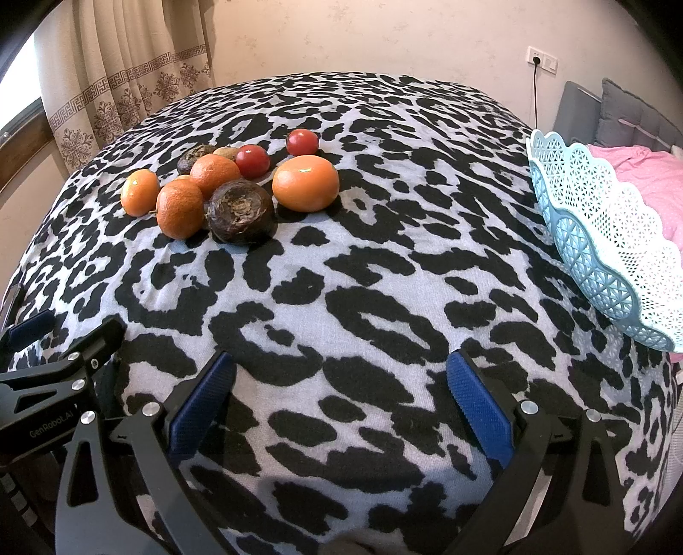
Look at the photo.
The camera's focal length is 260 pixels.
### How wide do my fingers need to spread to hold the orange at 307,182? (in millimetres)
About 41 mm

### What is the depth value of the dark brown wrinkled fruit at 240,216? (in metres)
About 0.139 m

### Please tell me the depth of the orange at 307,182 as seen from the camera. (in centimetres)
About 14.5 cm

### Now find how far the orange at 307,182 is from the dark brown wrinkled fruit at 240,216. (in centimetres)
About 4.3 cm

